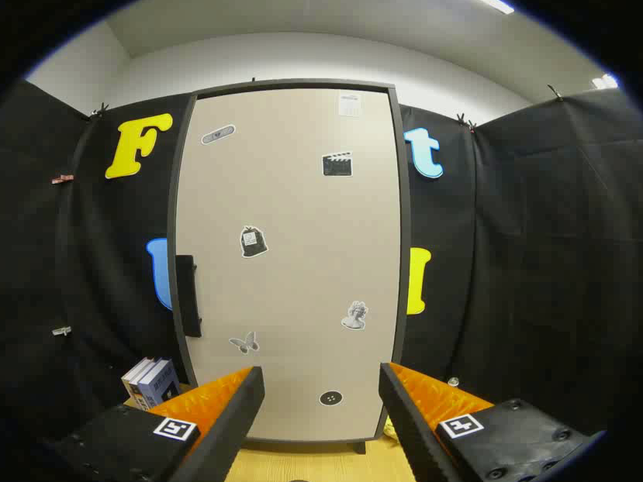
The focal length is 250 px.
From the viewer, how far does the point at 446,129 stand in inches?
34.64

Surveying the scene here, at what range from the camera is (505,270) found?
75.1 cm

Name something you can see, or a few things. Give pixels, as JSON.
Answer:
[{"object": "shoe cabinet", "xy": [293, 266]}, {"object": "wooden table", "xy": [355, 476]}]

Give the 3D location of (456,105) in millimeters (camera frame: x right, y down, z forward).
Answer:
(665, -802, 969)

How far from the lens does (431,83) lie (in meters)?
0.970

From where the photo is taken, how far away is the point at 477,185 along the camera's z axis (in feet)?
2.883

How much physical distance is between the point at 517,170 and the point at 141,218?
4.510 feet

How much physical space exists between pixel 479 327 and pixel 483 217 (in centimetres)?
49.9

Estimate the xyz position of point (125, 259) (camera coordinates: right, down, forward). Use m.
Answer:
(-0.714, 0.061, 0.724)

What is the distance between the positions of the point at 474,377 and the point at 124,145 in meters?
1.784

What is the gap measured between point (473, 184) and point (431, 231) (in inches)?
12.45

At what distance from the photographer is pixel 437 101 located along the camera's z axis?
3.157ft

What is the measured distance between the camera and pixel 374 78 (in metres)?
0.953

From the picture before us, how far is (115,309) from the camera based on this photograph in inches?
27.52

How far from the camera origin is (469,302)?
85.2 cm
